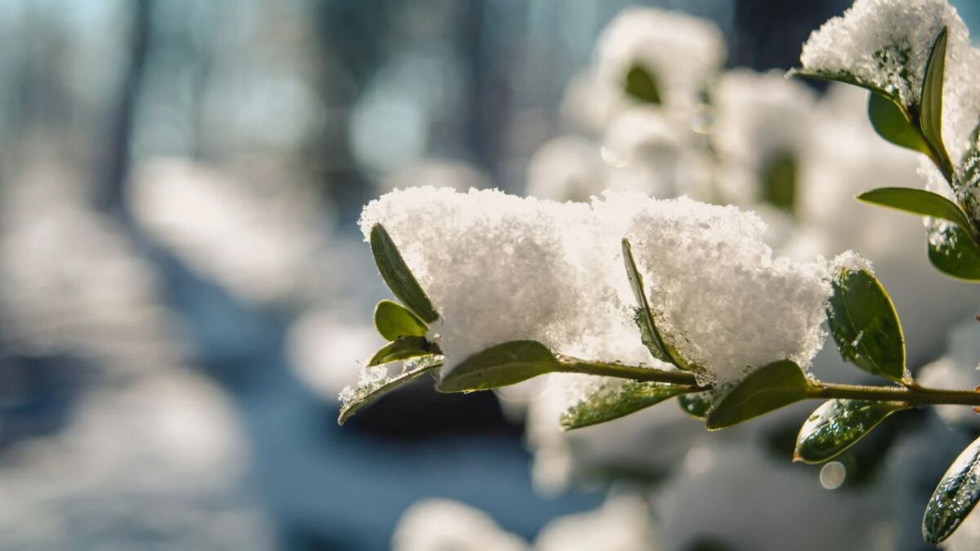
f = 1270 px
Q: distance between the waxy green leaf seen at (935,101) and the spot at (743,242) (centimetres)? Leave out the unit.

3.3

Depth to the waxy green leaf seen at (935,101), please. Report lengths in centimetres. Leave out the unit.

17.8

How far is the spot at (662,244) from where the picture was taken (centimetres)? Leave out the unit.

17.3

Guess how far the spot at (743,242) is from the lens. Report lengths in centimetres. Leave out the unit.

17.7

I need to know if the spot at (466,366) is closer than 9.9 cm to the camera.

no

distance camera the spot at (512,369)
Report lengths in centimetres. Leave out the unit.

17.0

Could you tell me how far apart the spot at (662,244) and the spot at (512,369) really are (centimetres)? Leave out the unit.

2.7

